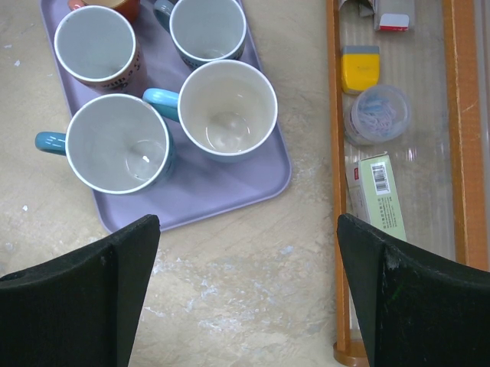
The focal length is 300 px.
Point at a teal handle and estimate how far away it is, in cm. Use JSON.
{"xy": [50, 141], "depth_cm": 24.8}
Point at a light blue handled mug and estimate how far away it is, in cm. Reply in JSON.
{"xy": [207, 30], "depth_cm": 31.0}
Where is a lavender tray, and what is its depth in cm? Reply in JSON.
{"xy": [204, 187], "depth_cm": 34.6}
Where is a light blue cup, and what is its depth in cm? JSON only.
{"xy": [223, 107], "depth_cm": 32.9}
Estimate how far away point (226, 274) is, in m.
0.346
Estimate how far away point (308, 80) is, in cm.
36.7
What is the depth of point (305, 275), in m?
0.354
